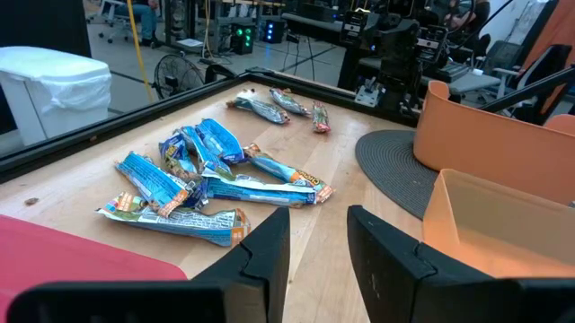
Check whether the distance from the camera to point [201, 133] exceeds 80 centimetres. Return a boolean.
false
